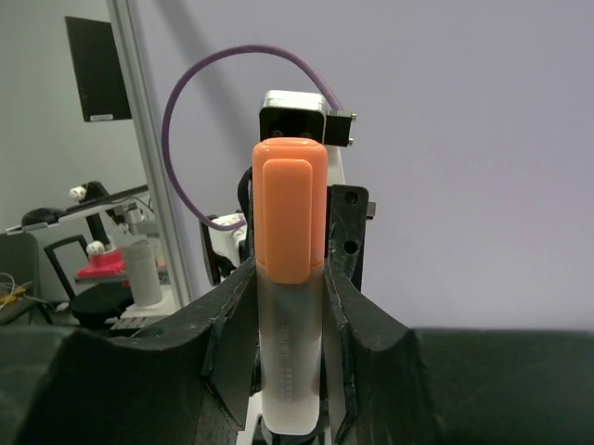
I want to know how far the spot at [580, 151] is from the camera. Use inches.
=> approx. 25.4 in
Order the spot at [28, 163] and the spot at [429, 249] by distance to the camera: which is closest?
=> the spot at [429, 249]
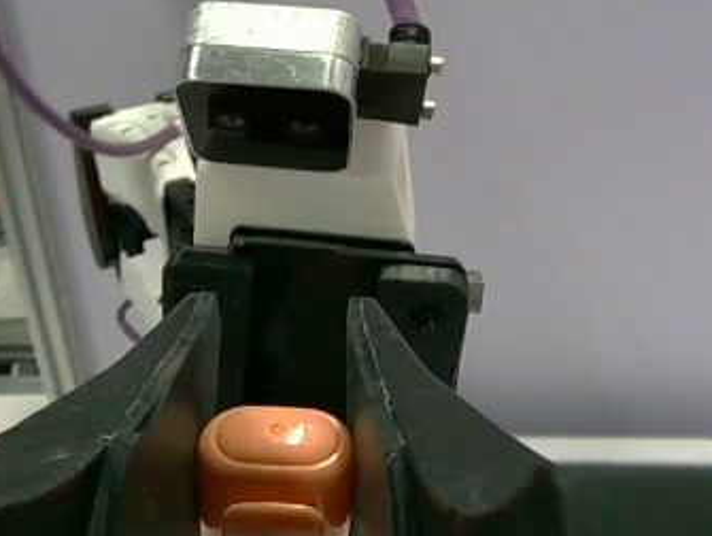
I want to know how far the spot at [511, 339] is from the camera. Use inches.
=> approx. 31.2 in
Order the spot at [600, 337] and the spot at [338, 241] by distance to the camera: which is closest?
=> the spot at [338, 241]
